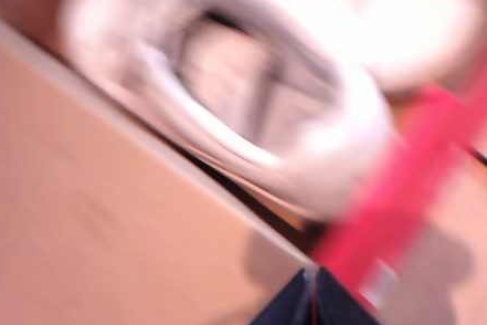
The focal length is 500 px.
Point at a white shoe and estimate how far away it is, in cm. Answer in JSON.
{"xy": [203, 56], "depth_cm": 30.7}
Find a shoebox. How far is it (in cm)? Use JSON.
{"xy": [103, 257], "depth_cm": 23.4}
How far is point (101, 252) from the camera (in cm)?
23.5
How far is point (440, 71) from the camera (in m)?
0.298
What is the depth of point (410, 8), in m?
0.305
